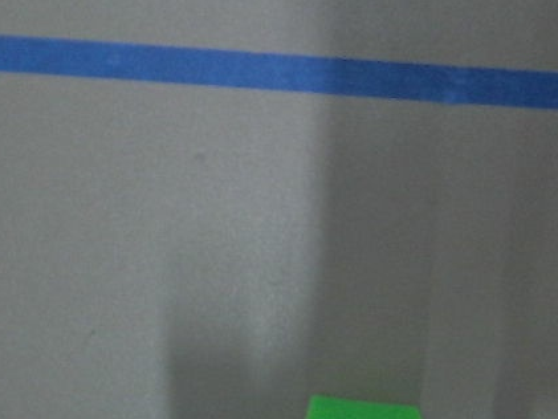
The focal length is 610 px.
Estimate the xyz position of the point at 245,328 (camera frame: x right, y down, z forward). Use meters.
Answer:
(-0.010, 0.034, 0.177)

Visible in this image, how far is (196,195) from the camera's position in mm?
177

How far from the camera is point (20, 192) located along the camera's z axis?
0.182m

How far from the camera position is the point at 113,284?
180 millimetres

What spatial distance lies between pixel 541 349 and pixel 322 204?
7.5 cm

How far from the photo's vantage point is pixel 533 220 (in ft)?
0.550

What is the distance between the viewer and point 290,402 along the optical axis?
17.7cm

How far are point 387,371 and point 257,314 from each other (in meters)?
0.041

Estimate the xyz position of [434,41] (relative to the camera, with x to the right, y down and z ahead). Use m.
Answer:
(0.043, -0.046, 0.169)

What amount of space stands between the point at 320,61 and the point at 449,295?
75 mm

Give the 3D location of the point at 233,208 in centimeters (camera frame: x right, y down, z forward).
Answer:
(-1.3, 0.0, 17.6)

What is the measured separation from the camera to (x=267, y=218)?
0.575 ft

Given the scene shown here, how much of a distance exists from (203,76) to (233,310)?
67 millimetres

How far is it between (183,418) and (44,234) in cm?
6.7

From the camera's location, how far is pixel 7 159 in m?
0.182

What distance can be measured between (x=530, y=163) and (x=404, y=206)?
0.037 metres

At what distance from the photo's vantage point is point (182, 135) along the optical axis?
0.580 feet

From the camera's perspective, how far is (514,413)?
0.170m
